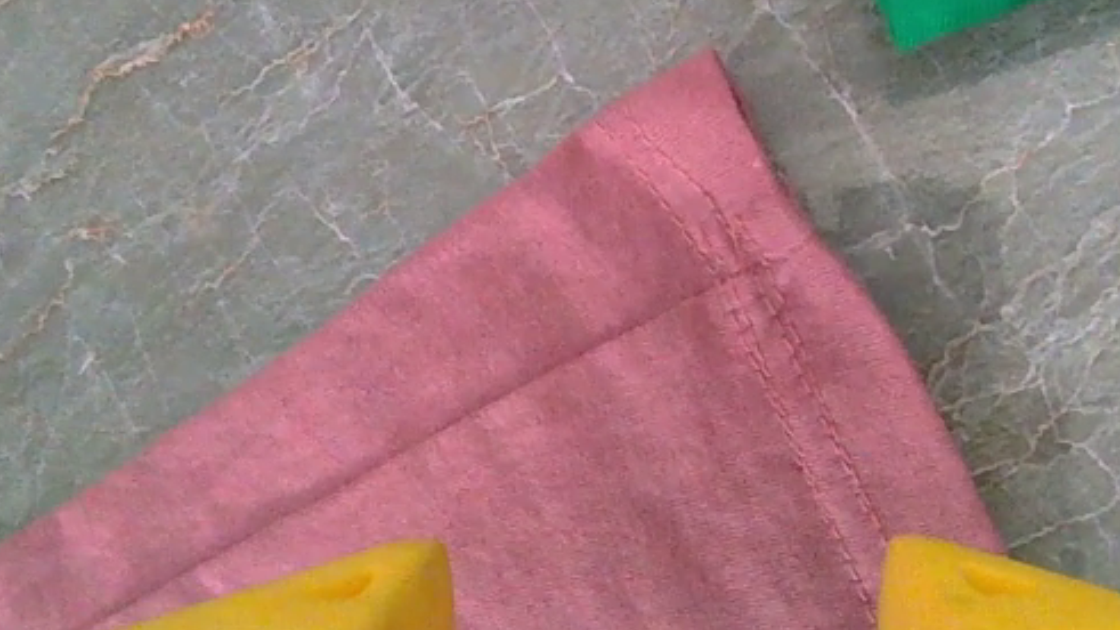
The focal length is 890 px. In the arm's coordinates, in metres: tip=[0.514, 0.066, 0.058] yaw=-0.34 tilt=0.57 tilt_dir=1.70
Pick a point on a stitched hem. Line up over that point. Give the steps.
Stitched hem: at (781, 334)
Where the gripper would land: (731, 502)
Gap right in the image ≈ 0.007 m
Gap up in the image ≈ 0.024 m
Image right, in the arm's axes = (cos(yaw), sin(yaw)) = (cos(-0.34), sin(-0.34)) = (0.943, -0.333)
Image up, in the arm's axes = (-sin(yaw), cos(yaw)) = (0.333, 0.943)
Move = gap right · image right + gap up · image up = 0.007 · (0.943, -0.333) + 0.024 · (0.333, 0.943) = (0.015, 0.020) m
Target = tip + move = (0.514, 0.066) + (0.015, 0.020) = (0.529, 0.086) m
Distance to move = √(0.015² + 0.020²) = 0.025 m
Lined up before moving (within 0.02 m)? 0.025 ≥ 0.02, so no
